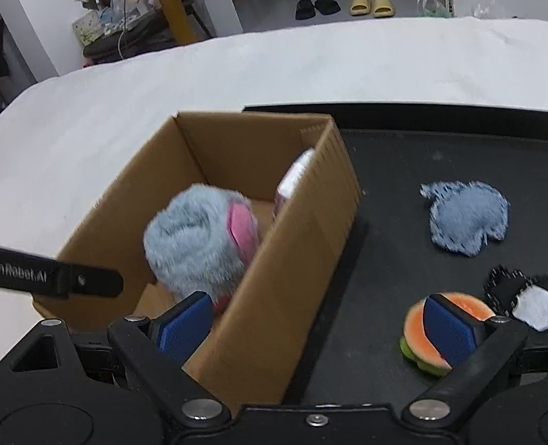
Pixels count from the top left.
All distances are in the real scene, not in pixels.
| distance the spot at pixel [247, 15] to the spot at pixel [202, 305] | 100.0 in |
| the black tray @ [539, 158]–the spot at pixel [231, 379] distance | 11.9 in |
| the spot at pixel [254, 307] to the spot at pixel [401, 320] straight line | 4.3 in |
